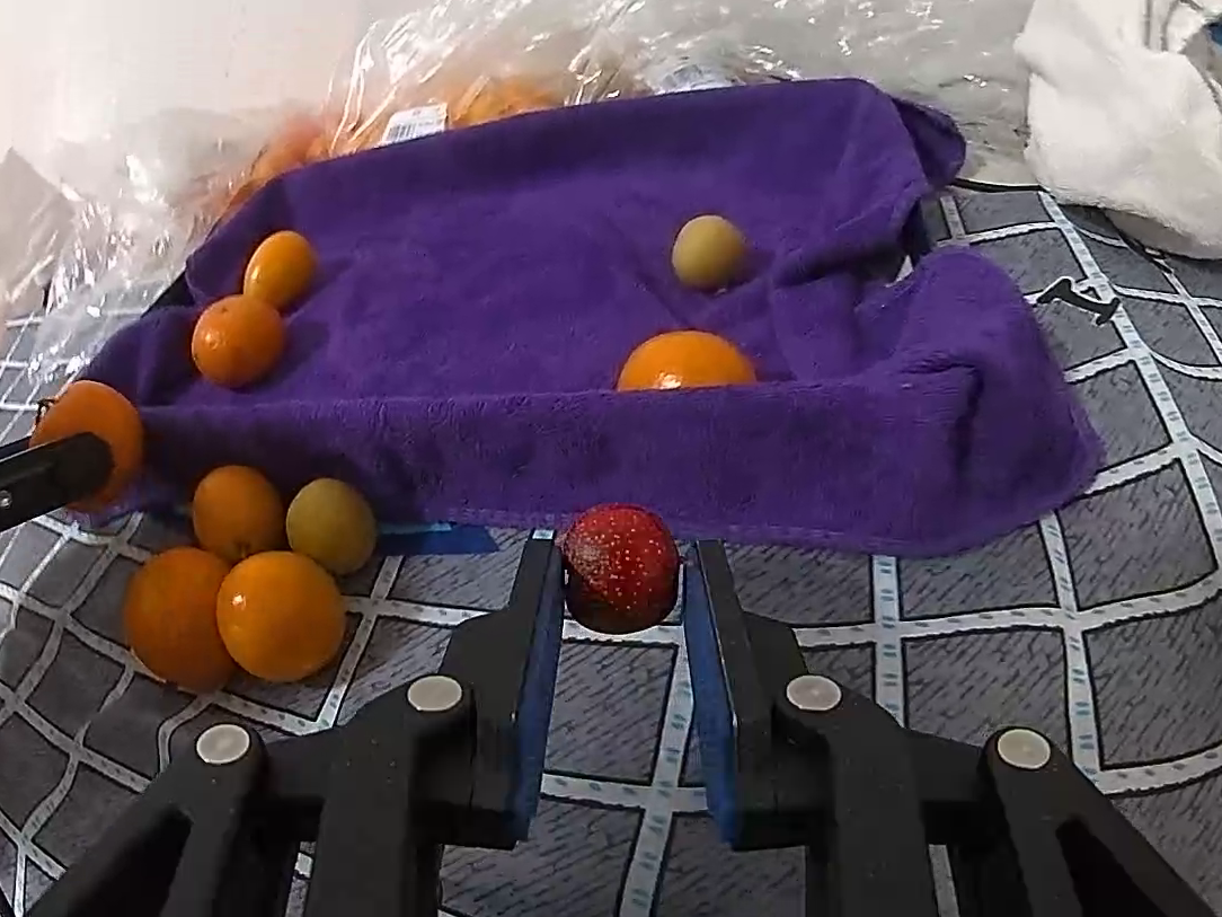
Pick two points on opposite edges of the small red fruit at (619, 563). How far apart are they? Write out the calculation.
Actual span ≈ 2.3 cm
Endpoints: (612, 504), (629, 632)
Span in the image = √((629 - 612)² + (632 - 504)²) = 129 px
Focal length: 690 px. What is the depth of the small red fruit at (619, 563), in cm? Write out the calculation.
Depth = focal length · actual span / span in the image = 690 · 2.3 / 129 = 12.3 cm
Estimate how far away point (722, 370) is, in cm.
16.7
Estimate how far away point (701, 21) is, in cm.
35.5
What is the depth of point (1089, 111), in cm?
20.7
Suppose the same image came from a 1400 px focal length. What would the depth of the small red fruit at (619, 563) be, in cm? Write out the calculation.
Depth = focal length · actual span / span in the image = 1400 · 2.3 / 129 = 25.0 cm
